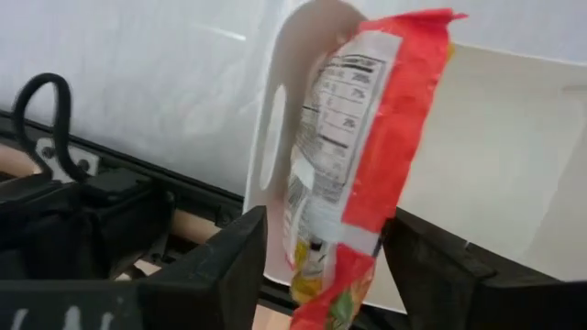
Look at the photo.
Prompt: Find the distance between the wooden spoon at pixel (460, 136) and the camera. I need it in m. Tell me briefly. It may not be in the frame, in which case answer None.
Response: None

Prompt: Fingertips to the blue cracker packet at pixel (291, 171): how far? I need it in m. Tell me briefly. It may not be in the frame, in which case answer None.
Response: None

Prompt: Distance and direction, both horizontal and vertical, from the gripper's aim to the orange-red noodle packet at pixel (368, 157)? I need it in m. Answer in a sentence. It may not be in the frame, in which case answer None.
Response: To face the orange-red noodle packet at pixel (368, 157) head-on, the hand should translate 0.010 metres to the right and 0.030 metres up.

